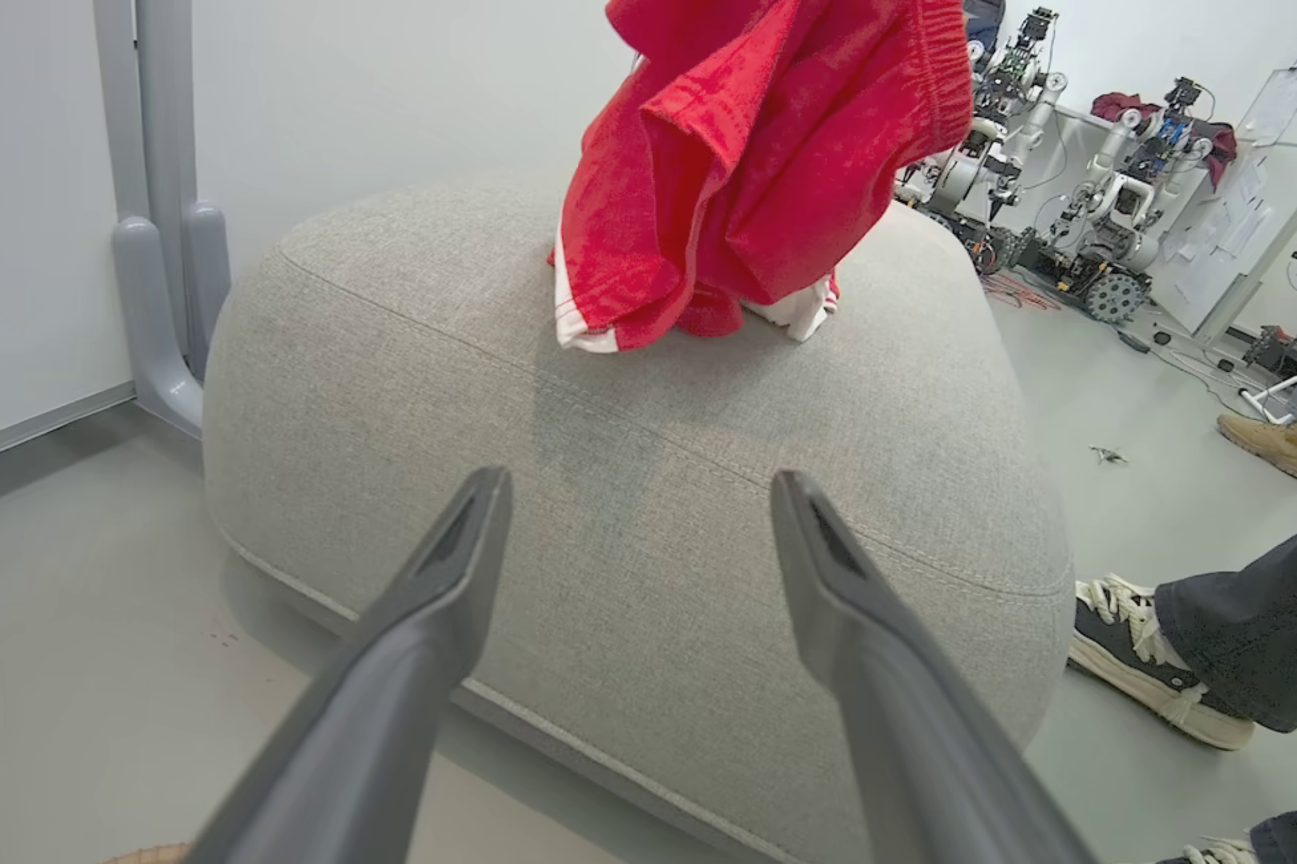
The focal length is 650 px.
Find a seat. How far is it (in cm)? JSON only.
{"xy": [633, 437], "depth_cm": 33.3}
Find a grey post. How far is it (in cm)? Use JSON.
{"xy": [156, 263], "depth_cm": 56.3}
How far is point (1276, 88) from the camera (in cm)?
278.8
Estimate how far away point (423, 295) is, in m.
0.366
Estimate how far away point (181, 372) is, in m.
0.617
